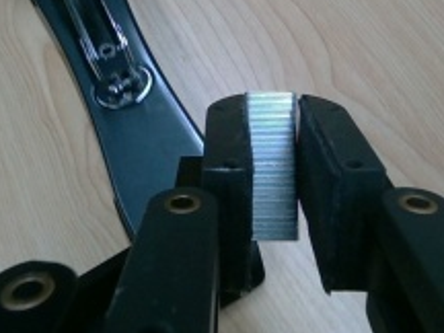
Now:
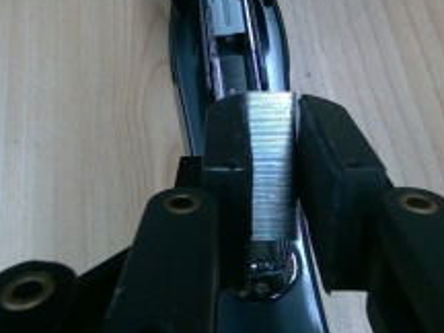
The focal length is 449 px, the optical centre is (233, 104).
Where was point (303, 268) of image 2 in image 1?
[156, 77]
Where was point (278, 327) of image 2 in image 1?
[149, 117]
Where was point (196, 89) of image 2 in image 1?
out of view
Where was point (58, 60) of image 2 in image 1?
out of view
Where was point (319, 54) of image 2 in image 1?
out of view
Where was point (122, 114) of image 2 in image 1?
out of view
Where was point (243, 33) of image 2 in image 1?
out of view
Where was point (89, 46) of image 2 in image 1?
out of view
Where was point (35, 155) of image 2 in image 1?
out of view
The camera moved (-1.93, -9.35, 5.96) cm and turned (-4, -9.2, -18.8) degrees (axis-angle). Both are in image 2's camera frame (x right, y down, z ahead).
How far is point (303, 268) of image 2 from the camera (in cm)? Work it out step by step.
Same point in image 1: (156, 77)
Lens distortion: small
Corrected for the turn = (156, 77) rotated by (4, 9.2, 18.8) degrees = (245, 35)
Shift in y = 35 - 268 = -233 px
Pixels from centre = 35 - 104 = -69 px
Depth = (focal length * move down - pixels from centre * move ahead) / shift = (449 * (-9.35) - (-69) * 5.96) / (-233) = (-4198.15 - (-411.24)) / (-233) = -3786.91 / (-233) = 16.3 cm
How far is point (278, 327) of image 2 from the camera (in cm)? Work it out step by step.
Same point in image 1: (149, 117)
Lens distortion: small
Corrected for the turn = (149, 117) rotated by (4, 9.2, 18.8) degrees = (226, 70)
Shift in y = 70 - 327 = -257 px
Pixels from centre = 70 - 104 = -34 px
Depth = (focal length * move down - pixels from centre * move ahead) / shift = (449 * (-9.35) - (-34) * 5.96) / (-257) = (-4198.15 - (-202.64)) / (-257) = -3995.51 / (-257) = 15.5 cm
